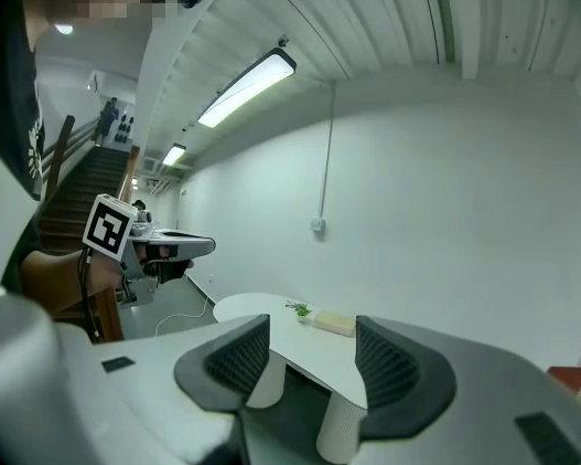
Of the point at (205, 199) and the point at (275, 154), the camera is farther from the point at (205, 199).
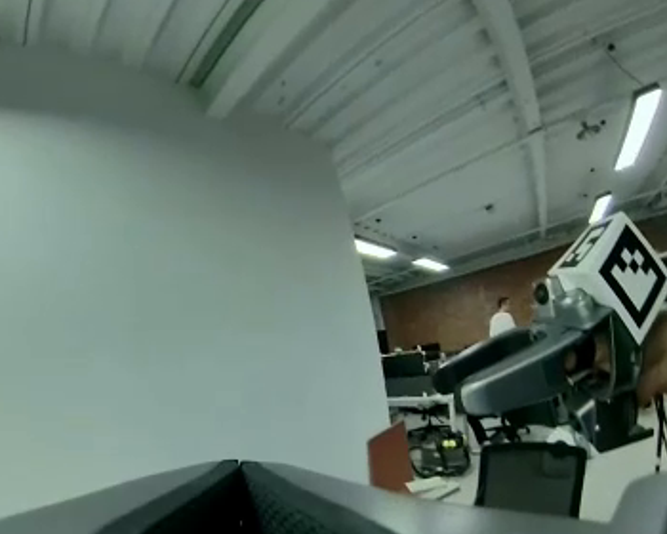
Of the point at (164, 451) and the point at (397, 340), the camera is farther from the point at (397, 340).
